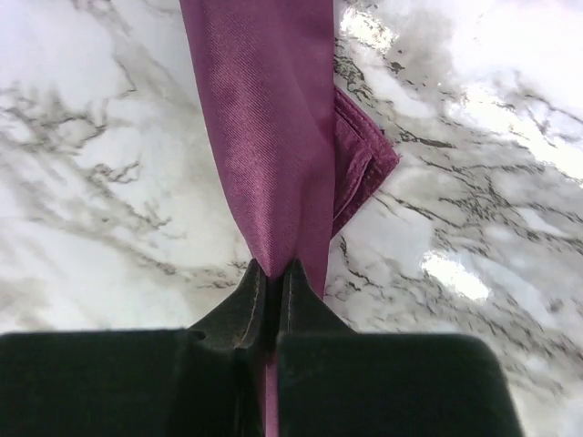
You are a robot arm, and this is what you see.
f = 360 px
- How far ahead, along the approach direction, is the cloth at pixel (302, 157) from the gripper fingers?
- 1.1 cm
